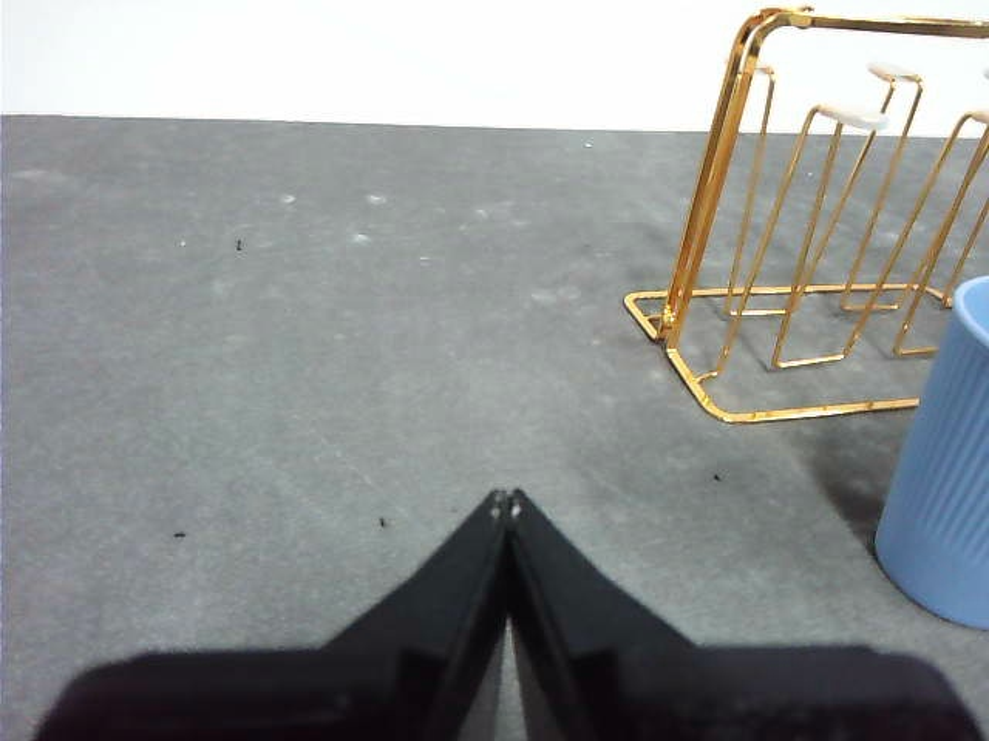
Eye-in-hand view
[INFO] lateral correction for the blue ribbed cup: right
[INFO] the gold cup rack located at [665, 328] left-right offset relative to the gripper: 9 centimetres right
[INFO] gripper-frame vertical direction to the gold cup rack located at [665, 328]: down
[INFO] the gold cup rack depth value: 40 centimetres
